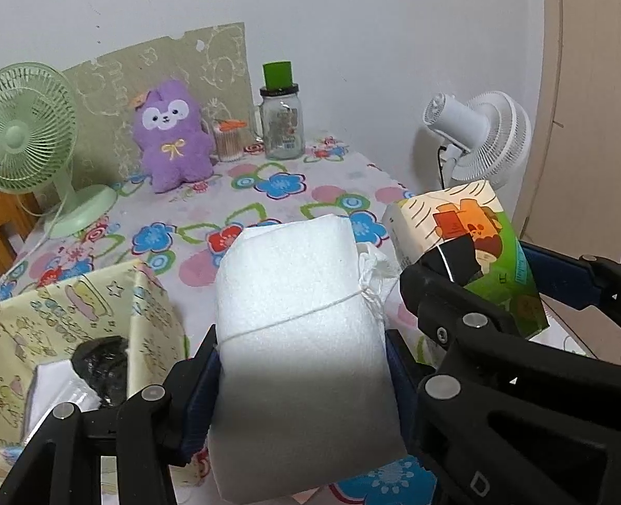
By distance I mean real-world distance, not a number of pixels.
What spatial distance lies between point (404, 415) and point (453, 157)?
80.3cm

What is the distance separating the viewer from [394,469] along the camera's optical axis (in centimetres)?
18.5

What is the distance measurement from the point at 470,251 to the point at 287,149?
20.74 inches

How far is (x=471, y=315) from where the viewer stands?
0.261 feet

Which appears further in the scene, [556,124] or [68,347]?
[556,124]

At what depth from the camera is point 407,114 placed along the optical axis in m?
0.81

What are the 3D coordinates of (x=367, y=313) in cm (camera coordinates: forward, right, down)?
(9.8, 1.8, 1.9)

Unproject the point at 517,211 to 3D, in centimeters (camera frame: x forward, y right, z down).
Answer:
(119.0, 91.6, -17.6)

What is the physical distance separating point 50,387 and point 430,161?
3.434ft

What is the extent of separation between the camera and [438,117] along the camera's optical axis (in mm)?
666

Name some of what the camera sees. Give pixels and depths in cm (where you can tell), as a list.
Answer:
- green fan (23, 140)
- yellow patterned box (54, 333): 22.3 cm
- green lid (278, 75): 51.1 cm
- purple plush toy (171, 135): 51.3 cm
- white foam roll (299, 344): 9.2 cm

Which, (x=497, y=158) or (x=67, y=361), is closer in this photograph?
(x=67, y=361)

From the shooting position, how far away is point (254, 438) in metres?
0.08

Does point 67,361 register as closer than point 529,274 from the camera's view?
No

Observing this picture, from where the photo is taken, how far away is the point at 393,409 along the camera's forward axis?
89mm

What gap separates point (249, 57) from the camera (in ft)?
1.93

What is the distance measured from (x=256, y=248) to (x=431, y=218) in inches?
2.71

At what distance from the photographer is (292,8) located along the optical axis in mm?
548
